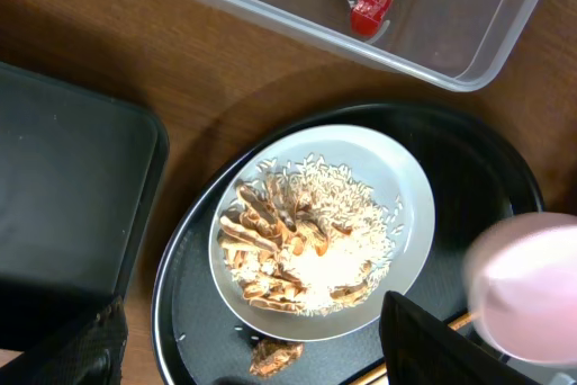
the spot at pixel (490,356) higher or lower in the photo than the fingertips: lower
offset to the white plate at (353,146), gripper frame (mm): right: 76, down: 27, forward: 196
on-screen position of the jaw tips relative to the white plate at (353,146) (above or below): below
